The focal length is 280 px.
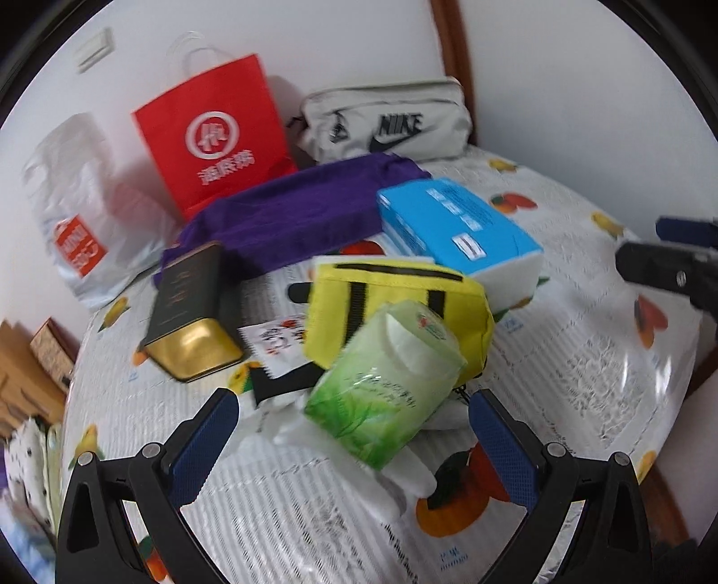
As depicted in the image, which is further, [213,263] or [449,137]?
[449,137]

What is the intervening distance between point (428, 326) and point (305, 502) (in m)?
0.131

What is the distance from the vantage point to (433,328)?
0.125 metres

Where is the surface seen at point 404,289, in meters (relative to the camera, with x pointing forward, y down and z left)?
(0.159, -0.013, -0.029)

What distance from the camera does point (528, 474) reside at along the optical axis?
0.057 meters

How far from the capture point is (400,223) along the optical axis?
241 millimetres

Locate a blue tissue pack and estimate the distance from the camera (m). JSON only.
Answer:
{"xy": [461, 230], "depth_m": 0.196}

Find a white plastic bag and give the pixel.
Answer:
[76,206]

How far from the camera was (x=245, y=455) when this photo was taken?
0.166 m

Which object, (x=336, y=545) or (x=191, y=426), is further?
(x=336, y=545)

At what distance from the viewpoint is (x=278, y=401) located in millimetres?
146

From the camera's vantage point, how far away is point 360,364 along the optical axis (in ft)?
0.423

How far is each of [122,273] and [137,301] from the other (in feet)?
0.223

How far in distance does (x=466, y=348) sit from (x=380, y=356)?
0.183 feet

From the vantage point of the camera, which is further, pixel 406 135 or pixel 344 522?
pixel 406 135

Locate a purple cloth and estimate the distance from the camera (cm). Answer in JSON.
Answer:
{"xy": [291, 216], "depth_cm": 37.7}

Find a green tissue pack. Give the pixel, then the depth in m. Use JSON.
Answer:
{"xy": [385, 387], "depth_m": 0.124}

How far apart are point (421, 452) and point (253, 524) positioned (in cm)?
12.1

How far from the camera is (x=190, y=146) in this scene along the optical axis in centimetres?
33.2

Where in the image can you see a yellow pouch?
(395, 300)

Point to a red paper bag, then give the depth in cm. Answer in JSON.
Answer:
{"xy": [215, 134], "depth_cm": 33.5}

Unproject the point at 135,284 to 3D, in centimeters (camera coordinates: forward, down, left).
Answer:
(37.1, -4.8, 38.4)

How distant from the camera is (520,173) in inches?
15.24
